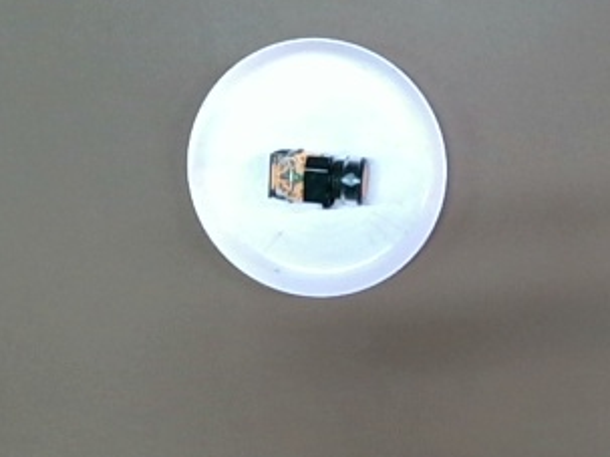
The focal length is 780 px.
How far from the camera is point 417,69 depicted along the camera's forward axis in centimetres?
55.3

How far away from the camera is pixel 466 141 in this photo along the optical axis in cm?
55.8

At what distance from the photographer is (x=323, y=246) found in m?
0.584

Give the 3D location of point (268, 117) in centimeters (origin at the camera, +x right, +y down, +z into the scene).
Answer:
(-2.5, -8.0, 56.9)

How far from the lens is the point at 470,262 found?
1.884ft

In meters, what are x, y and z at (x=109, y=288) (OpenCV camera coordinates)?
(-0.147, 0.046, 0.620)

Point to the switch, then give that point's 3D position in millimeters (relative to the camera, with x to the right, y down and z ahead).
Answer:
(317, 178), at (10, -35, 548)

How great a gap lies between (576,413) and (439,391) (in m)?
0.108

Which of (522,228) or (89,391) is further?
(89,391)

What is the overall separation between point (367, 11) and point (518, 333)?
26.3 centimetres

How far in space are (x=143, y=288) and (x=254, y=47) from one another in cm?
20.2

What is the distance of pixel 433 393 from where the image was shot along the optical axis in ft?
1.962

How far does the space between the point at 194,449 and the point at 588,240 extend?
351 millimetres

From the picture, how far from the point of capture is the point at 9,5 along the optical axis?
589 millimetres

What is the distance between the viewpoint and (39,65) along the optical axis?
0.594 meters

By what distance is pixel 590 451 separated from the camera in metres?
0.587

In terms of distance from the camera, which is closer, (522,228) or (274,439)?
(522,228)

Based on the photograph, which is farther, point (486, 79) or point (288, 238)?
point (288, 238)
